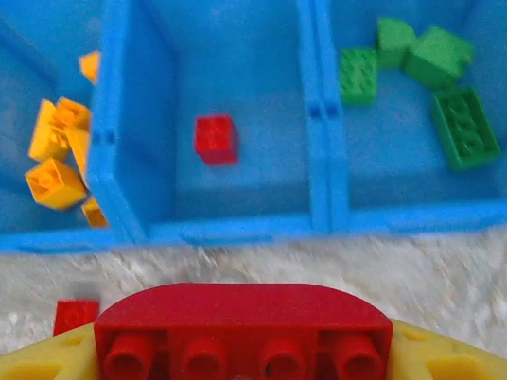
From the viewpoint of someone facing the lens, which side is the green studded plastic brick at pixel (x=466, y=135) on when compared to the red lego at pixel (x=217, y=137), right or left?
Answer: left
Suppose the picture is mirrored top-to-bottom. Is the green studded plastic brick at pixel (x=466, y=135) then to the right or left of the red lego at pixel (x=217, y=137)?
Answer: right
